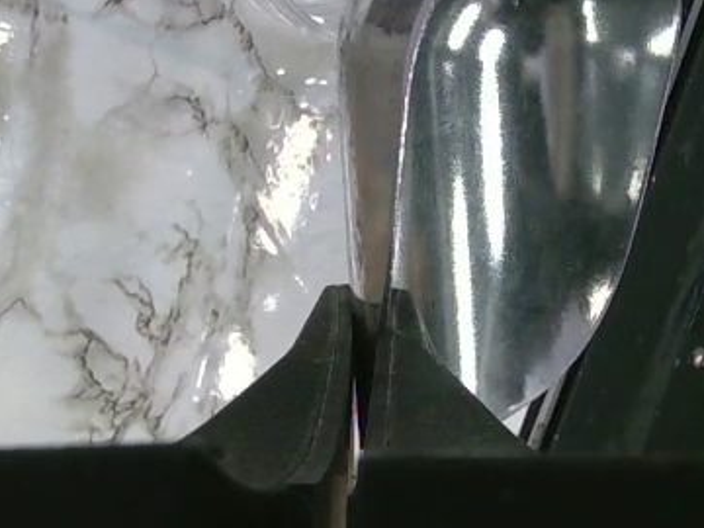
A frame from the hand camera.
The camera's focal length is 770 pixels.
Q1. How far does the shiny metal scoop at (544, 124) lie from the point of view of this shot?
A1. Around 126 mm.

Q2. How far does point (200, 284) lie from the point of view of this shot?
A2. Around 328 mm.

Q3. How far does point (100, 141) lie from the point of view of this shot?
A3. Around 298 mm.

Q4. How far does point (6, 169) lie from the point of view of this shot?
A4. Around 291 mm.

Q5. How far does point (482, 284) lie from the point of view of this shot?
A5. Around 140 mm.

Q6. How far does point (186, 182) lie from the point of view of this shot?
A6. Around 313 mm.

